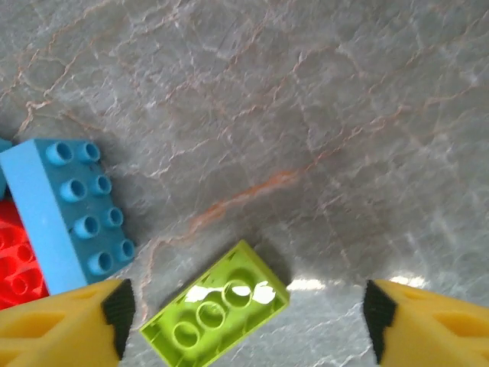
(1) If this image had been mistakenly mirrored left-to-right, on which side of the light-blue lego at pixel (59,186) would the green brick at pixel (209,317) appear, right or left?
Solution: left
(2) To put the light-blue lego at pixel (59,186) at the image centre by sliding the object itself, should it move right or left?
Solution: right
